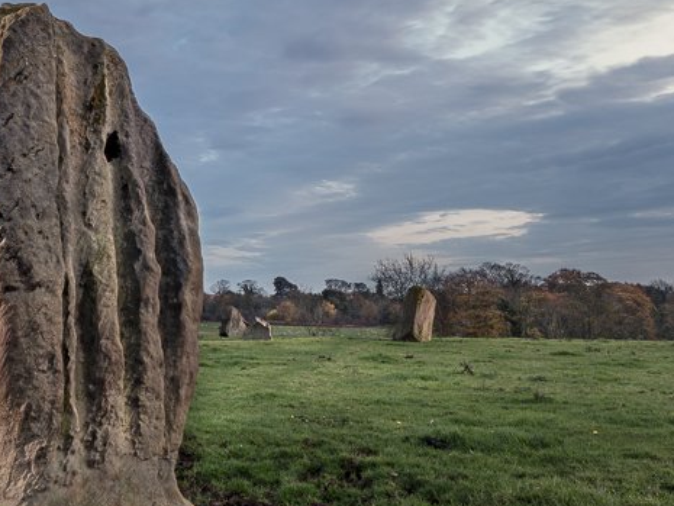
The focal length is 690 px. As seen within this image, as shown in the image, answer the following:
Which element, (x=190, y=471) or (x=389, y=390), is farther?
(x=389, y=390)

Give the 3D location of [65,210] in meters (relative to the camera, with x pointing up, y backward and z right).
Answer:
(0.54, -8.39, -3.48)

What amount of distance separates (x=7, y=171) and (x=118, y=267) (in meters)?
2.03

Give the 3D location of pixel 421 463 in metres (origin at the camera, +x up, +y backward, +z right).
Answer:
(-3.66, -12.33, 1.40)

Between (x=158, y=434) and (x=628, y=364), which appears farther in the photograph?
(x=628, y=364)

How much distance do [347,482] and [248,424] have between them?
4.31m

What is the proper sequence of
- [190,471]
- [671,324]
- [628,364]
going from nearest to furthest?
[190,471] < [628,364] < [671,324]

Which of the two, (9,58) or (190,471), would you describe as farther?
(190,471)

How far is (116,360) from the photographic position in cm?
861

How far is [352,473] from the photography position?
11970 millimetres

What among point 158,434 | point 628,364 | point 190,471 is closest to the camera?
point 158,434

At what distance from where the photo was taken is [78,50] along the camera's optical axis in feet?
31.2

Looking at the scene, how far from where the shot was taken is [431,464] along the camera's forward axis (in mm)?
12273

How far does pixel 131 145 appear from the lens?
981 centimetres

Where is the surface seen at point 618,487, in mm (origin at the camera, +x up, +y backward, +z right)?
(-3606, -11300, 4244)

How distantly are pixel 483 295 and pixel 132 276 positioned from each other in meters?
57.8

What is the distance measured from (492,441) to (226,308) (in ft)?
127

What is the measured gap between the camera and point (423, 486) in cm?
1117

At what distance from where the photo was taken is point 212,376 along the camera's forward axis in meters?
23.7

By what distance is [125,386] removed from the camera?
8.83 m

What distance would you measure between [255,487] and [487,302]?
175ft

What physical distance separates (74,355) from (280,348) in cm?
2647

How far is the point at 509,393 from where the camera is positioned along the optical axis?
20036 millimetres
